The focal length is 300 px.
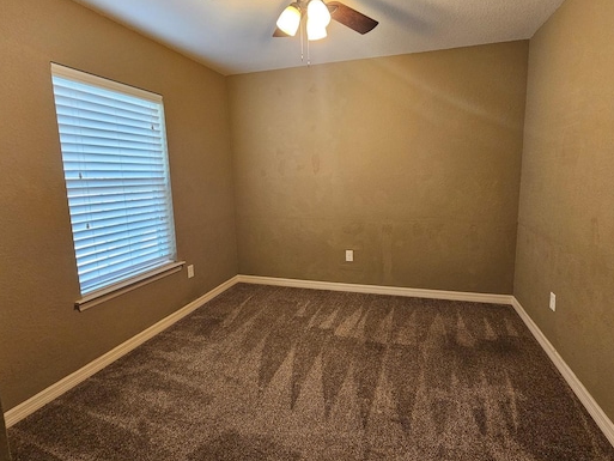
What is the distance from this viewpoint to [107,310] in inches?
89.1

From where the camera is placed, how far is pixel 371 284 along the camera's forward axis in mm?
3248

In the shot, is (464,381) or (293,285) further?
(293,285)

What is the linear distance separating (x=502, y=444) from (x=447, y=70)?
9.17ft

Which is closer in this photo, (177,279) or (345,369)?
(345,369)

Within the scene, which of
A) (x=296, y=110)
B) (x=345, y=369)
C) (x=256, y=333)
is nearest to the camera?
(x=345, y=369)

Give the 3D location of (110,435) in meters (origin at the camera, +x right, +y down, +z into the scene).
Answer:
(-0.99, 1.04, 1.67)

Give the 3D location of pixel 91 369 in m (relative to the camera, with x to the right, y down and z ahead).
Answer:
(-1.44, 0.92, 2.17)

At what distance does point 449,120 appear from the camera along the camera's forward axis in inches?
106

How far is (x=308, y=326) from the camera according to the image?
2.63 metres

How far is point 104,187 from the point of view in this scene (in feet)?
7.23

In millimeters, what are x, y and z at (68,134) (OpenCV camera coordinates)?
(-1483, -607, 1958)

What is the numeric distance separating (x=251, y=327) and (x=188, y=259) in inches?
36.4

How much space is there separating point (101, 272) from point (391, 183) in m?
2.54

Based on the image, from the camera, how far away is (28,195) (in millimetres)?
1786

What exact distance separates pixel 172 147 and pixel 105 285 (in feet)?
4.05

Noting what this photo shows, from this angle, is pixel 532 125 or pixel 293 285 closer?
pixel 532 125

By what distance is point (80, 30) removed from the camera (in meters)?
1.97

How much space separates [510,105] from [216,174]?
9.56 feet

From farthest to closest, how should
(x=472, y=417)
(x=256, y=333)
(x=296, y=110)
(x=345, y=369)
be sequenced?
(x=296, y=110) → (x=256, y=333) → (x=345, y=369) → (x=472, y=417)

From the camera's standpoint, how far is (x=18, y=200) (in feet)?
5.75

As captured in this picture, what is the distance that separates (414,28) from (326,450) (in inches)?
111

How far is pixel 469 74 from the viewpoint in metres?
2.58
